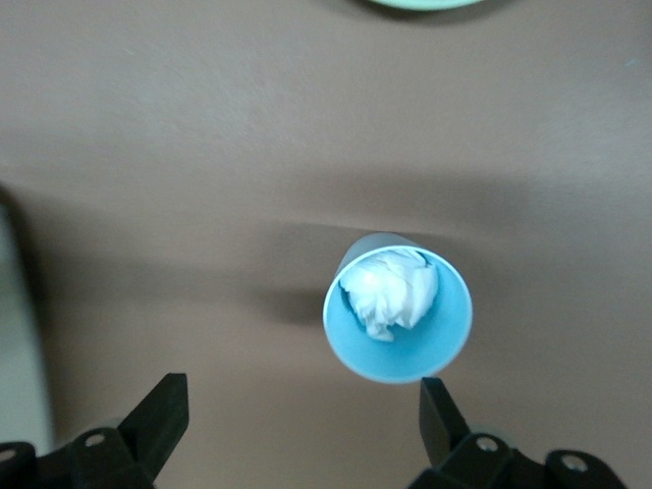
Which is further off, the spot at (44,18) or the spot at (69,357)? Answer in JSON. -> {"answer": "spot at (69,357)"}
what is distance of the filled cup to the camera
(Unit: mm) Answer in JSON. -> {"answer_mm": 248}
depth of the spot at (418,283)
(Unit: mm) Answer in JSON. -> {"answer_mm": 246}
